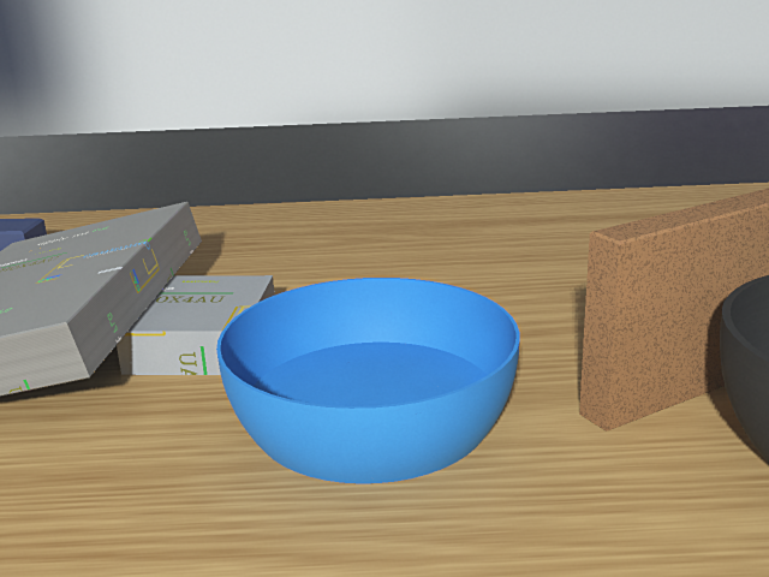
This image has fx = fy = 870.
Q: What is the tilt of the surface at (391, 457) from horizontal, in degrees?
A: 71 degrees.
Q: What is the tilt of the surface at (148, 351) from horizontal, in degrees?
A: 90 degrees.
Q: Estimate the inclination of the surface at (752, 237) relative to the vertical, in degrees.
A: 0 degrees.
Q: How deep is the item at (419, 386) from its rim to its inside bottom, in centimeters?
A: 2.5 cm.
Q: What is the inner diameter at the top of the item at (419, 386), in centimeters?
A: 10.0 cm.
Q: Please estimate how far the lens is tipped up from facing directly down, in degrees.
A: 68 degrees.
